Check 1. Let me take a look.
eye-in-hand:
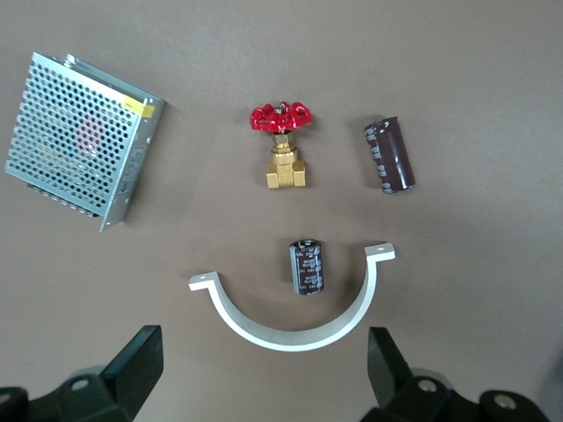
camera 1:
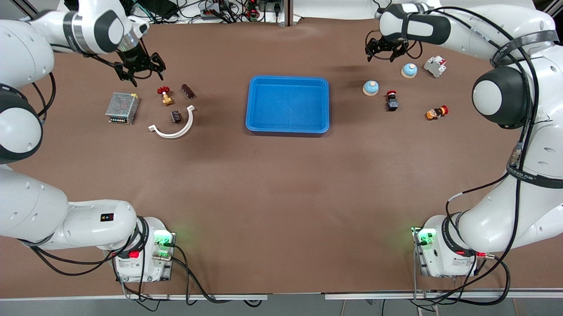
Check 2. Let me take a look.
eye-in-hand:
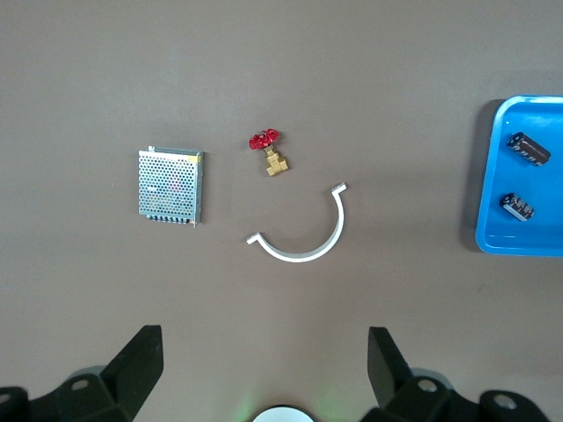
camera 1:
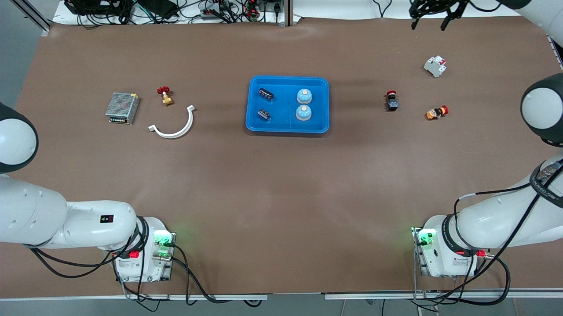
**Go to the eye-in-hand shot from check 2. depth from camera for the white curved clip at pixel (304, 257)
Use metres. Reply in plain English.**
Maybe 0.627 m.

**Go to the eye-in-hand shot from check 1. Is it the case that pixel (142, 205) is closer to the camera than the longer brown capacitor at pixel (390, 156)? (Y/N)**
N

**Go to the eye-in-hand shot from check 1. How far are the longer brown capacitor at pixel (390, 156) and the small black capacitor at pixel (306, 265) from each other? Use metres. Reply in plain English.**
About 0.123 m, straight-line.

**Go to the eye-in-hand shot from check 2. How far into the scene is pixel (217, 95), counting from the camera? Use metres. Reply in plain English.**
Pixel (217, 95) sits about 0.594 m away.

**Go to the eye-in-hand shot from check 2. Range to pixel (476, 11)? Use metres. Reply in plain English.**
Its depth is about 0.545 m.

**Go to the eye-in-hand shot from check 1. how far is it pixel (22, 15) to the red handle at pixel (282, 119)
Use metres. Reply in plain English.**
Close to 0.259 m.

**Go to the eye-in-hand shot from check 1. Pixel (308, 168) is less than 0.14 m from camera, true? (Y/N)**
N

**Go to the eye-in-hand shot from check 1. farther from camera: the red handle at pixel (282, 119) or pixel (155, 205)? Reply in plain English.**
Pixel (155, 205) sits farther back.

